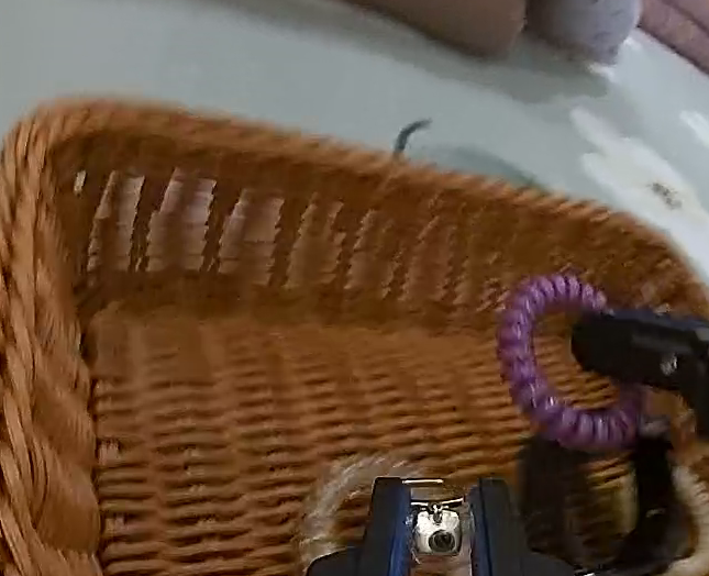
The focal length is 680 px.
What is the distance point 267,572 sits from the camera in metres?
0.17

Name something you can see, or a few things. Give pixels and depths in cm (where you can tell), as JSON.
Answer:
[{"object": "purple tie", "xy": [549, 374]}, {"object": "black watch", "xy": [650, 506], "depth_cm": 21.1}, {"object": "pale bead bracelet", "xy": [340, 506]}, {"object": "small silver charm", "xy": [439, 530], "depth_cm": 12.1}, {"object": "wicker basket", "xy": [43, 451], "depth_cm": 13.0}]

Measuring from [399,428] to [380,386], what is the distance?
1.7 cm

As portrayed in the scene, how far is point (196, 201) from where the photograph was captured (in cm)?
20.8

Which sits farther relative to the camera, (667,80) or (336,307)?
(667,80)

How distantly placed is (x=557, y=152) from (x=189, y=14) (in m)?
0.29

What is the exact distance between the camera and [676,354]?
15.6 centimetres

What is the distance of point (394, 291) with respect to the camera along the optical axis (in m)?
0.26

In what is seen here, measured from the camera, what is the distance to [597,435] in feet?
0.57

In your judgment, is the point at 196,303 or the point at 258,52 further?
the point at 258,52

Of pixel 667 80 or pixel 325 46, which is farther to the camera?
pixel 667 80

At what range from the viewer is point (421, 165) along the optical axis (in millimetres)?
244

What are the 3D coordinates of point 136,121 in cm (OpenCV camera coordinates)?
(-6.5, -4.9, 19.0)

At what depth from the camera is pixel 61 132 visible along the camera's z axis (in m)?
0.17

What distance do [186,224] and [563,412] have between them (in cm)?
12.7

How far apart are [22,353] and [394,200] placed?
14.5 cm

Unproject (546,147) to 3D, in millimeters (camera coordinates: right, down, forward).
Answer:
(143, -107, 492)

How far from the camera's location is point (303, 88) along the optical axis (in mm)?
379
